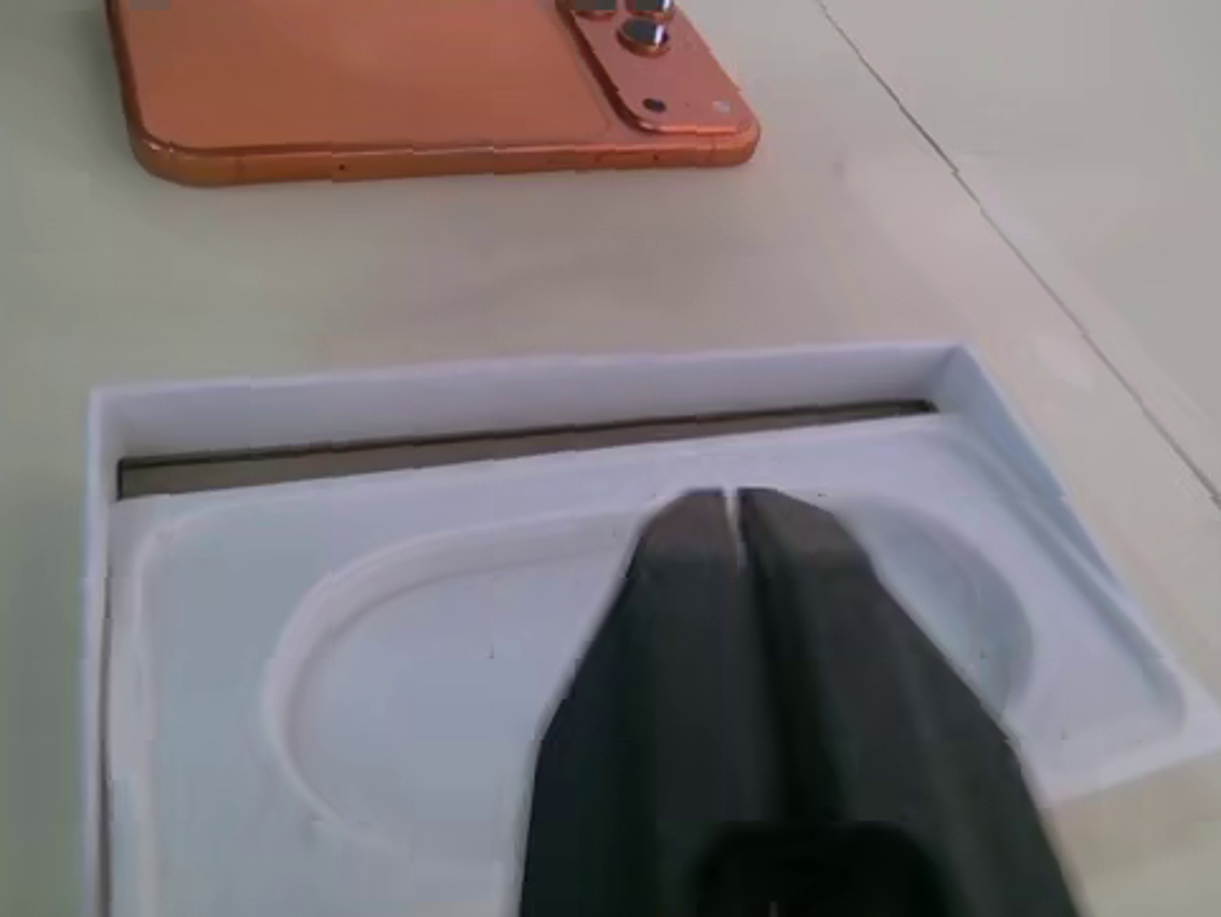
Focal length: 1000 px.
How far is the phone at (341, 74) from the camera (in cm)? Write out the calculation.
True span ≈ 16.7 cm
Opposite edges: (120, 74), (725, 74)
Apparent span = 725 - 120 = 605 px
Depth = focal length · true span / apparent span = 1000 · 16.7 / 605 = 27.6 cm
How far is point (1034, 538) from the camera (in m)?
0.210
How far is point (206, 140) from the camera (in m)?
0.227
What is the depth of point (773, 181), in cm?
30.5
